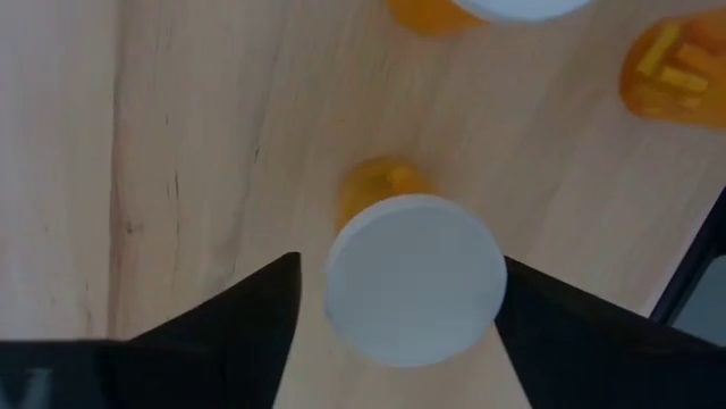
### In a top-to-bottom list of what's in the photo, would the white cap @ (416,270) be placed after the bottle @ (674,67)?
Yes.

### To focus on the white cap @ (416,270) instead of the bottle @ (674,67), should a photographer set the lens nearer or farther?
Nearer.

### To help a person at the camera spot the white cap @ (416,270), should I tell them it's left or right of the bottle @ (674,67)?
Left.

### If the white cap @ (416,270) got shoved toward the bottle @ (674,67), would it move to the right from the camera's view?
Yes.

